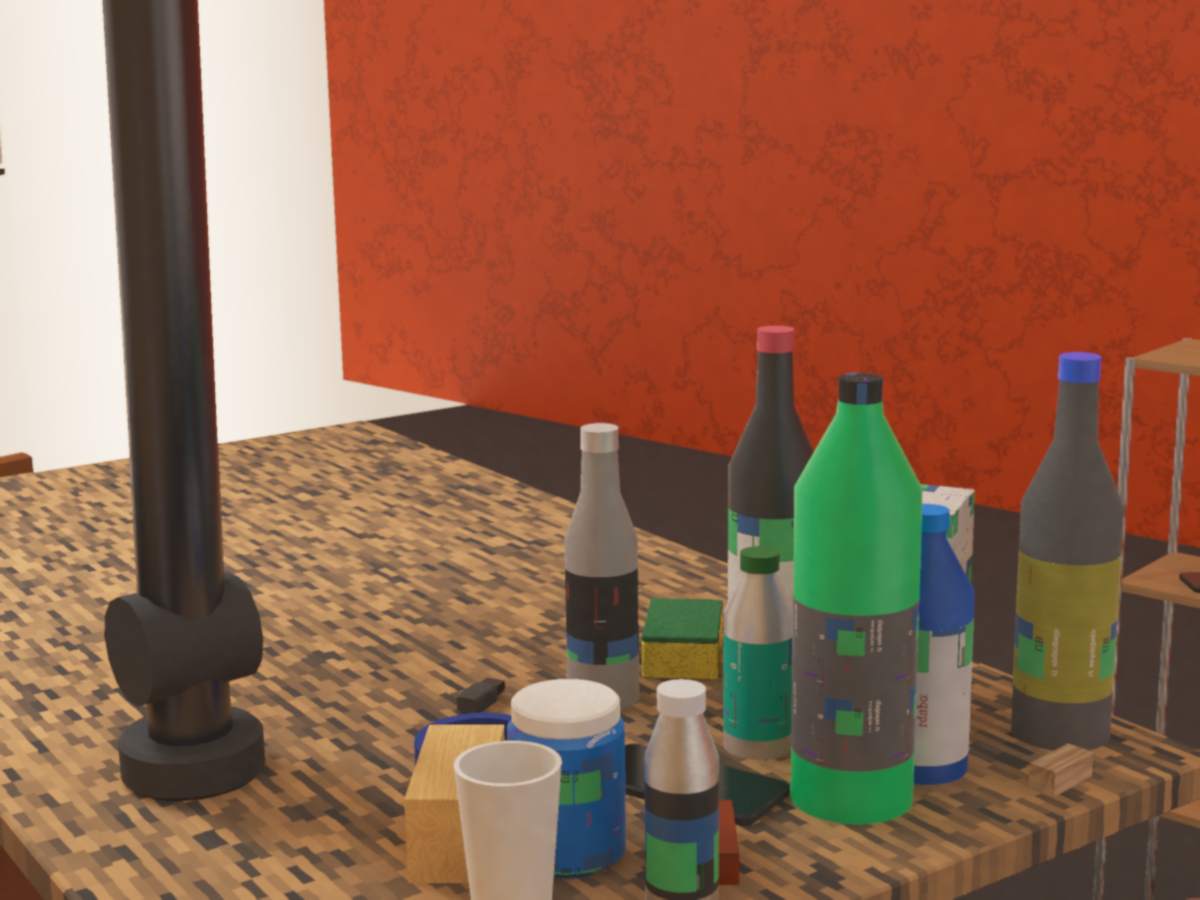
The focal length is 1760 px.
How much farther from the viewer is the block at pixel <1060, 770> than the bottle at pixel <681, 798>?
0.19 m

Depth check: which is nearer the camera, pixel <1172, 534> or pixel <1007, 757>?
pixel <1007, 757>

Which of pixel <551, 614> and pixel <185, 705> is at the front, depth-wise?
pixel <185, 705>

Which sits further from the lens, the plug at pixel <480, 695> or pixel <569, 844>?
the plug at pixel <480, 695>

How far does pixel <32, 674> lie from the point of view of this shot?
1.54 m

